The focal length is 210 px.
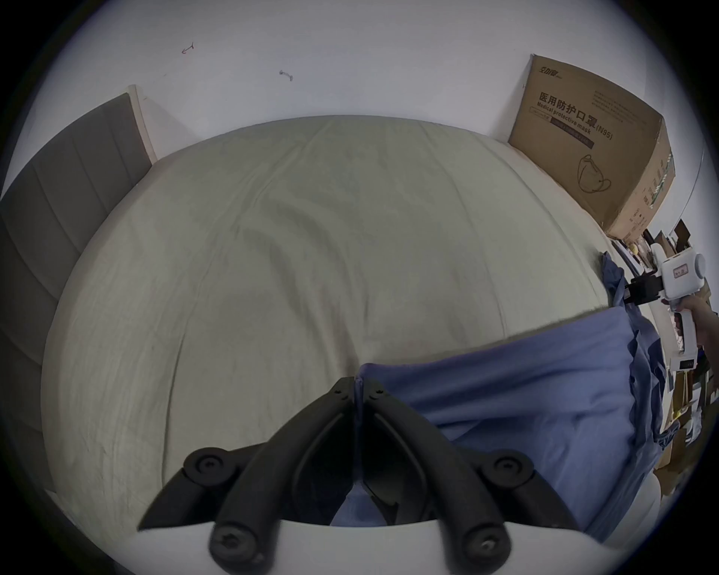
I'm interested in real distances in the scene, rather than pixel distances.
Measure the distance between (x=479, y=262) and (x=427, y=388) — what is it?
13.7 centimetres

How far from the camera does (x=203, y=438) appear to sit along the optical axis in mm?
95

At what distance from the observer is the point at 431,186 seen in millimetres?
273

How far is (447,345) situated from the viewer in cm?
14.4

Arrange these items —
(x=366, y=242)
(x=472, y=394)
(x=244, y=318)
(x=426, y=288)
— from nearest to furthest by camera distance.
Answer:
1. (x=472, y=394)
2. (x=244, y=318)
3. (x=426, y=288)
4. (x=366, y=242)

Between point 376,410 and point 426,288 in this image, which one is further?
point 426,288

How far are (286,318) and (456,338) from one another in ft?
0.42

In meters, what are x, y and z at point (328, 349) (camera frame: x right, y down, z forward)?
(-0.021, 0.042, 0.140)

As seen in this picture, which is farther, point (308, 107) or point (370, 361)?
point (308, 107)

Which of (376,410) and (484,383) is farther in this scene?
(484,383)

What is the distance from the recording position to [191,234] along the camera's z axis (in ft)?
0.67

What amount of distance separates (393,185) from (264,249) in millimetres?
186

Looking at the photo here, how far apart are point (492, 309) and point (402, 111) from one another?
0.78 m

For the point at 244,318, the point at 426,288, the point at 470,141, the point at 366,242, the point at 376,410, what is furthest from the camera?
the point at 470,141

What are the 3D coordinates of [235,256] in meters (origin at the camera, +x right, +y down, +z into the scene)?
(-0.121, -0.031, 0.183)

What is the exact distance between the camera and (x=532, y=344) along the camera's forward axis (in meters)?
0.14

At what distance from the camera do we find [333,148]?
344 mm

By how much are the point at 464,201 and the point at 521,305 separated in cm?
16.4

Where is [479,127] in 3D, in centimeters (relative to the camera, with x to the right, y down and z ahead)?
(49.6, -66.9, 62.1)

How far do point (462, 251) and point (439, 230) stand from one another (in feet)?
0.12

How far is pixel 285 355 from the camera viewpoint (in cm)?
13.5

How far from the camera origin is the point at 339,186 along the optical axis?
0.26 metres

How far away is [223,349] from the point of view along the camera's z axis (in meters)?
0.13
